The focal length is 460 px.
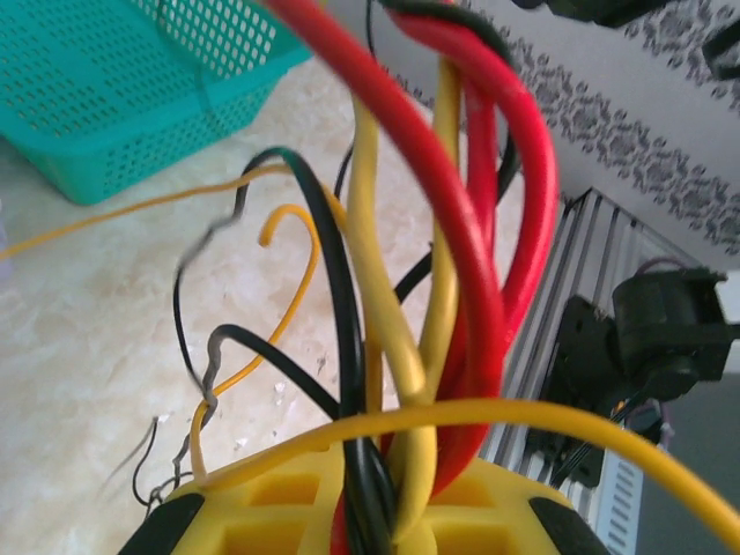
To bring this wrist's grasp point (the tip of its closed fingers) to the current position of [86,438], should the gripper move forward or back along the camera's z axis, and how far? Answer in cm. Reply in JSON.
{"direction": "forward", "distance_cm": 18.9}

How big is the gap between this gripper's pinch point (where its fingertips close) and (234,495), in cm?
3.5

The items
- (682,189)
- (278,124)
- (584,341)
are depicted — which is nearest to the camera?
(584,341)

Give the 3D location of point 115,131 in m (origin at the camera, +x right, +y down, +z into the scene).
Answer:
(-0.152, -0.093, 0.278)

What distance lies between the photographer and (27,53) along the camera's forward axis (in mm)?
409

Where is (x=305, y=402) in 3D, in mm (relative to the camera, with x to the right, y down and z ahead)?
(-43, 92, 343)

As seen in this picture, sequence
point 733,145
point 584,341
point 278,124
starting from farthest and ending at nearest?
point 733,145, point 278,124, point 584,341

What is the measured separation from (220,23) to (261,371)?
339 millimetres

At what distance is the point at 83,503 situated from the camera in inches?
10.46

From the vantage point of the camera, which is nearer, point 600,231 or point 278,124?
point 278,124

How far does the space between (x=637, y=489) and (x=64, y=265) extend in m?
0.516

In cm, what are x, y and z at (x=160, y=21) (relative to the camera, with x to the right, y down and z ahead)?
(-21.3, -27.3, 47.3)

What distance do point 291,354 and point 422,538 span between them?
1.015 ft

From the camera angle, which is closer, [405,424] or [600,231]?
[405,424]

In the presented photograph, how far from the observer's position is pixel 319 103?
0.525m

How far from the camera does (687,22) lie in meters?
0.476

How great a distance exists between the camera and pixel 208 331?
0.345m

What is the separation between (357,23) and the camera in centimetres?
64.5

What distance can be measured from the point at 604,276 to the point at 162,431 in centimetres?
50.5

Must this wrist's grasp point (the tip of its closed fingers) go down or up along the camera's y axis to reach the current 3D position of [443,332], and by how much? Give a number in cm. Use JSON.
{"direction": "up", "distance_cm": 2.7}

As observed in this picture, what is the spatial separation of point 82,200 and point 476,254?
1.247 ft

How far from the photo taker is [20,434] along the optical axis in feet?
0.890

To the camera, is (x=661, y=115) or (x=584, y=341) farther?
(x=661, y=115)

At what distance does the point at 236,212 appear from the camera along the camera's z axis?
395 millimetres

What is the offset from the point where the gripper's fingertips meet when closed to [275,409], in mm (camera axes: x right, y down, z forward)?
(-64, 60, 239)

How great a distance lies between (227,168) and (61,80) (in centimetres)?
16.4

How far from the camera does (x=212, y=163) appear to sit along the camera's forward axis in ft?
1.398
